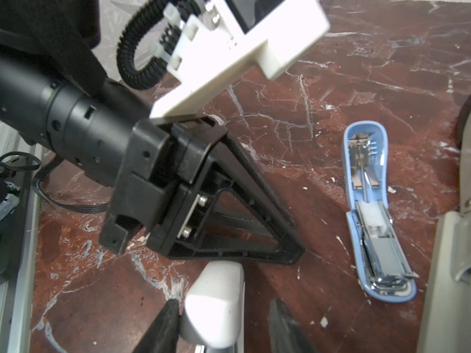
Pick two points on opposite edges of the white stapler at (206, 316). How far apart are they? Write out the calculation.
Physical size ≈ 2.6 cm
Endpoints: (181, 316), (243, 318)
Size in pixels = √((243 - 181)² + (318 - 316)²) = 62 px
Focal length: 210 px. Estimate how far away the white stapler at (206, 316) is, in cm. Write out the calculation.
Depth = focal length × physical size / size in pixels = 210 × 2.6 / 62 = 8.8 cm
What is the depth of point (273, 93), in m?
0.30
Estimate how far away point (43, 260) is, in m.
0.20
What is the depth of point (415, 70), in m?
0.26
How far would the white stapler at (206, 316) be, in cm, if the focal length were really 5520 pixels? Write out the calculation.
Depth = focal length × physical size / size in pixels = 5520 × 2.6 / 62 = 231.5 cm
